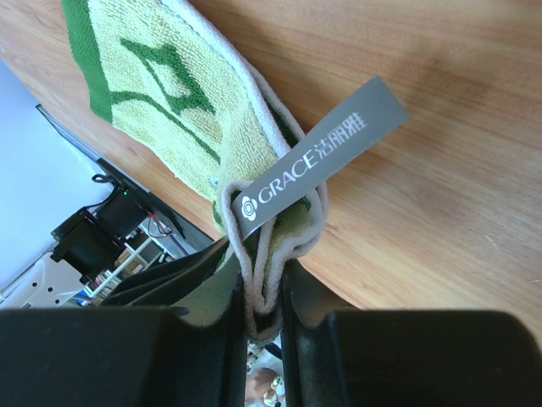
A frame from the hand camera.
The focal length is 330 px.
Tell me the sideways offset of the towel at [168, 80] relative to the end effector.
Options: 4 centimetres to the right | 4 centimetres to the left
4 centimetres to the left
Tell me the sideways offset of the grey tag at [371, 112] relative to the end effector.
Options: 3 centimetres to the left | 3 centimetres to the right
3 centimetres to the right
How far must the jaws travel forward to reach the level of the towel?
Options: 3 centimetres | 2 centimetres | 4 centimetres | 1 centimetre
4 centimetres
Camera-to-grey tag range?
Options: 4 centimetres | 8 centimetres
8 centimetres
